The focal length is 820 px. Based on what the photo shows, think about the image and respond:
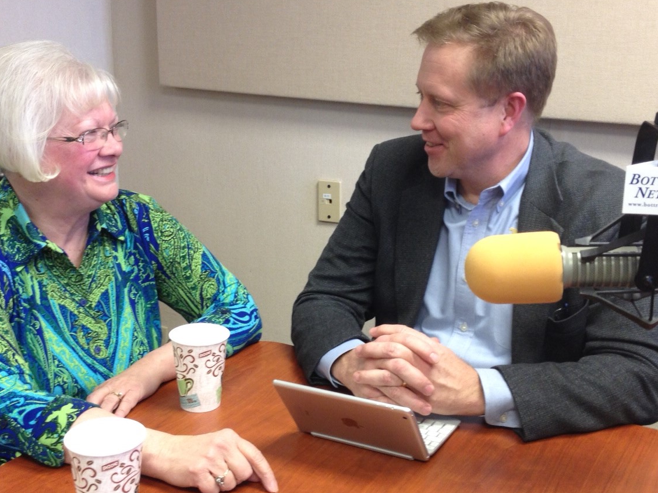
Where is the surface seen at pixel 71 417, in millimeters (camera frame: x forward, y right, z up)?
(1162, -362, -241)

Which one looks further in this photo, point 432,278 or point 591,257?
point 432,278

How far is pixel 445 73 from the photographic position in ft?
5.02

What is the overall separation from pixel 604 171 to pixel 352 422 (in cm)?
69

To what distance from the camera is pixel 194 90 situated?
2726 millimetres

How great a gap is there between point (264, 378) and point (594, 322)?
0.56 metres

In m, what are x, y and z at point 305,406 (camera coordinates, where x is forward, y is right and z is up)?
(1.15, -0.03, -0.22)

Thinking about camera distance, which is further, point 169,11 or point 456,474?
point 169,11

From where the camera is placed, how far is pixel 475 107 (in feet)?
5.01

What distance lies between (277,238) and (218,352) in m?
1.45

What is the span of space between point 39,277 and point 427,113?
2.51ft

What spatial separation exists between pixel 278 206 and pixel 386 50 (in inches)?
25.3

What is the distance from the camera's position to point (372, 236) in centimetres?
168

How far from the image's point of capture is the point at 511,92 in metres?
1.53

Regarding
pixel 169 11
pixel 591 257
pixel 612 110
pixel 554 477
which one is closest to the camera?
pixel 591 257

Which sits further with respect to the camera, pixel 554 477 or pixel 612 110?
pixel 612 110

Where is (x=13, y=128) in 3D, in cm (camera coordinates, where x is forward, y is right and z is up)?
(141, -54, 20)

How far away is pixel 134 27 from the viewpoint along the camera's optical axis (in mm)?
2806

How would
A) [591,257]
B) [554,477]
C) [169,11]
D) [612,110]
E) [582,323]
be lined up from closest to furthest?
[591,257] < [554,477] < [582,323] < [612,110] < [169,11]

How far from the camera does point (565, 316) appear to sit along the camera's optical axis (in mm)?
1378

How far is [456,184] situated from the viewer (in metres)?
1.62

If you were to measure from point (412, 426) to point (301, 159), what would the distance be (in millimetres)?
1616

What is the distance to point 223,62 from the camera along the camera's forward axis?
2.59m
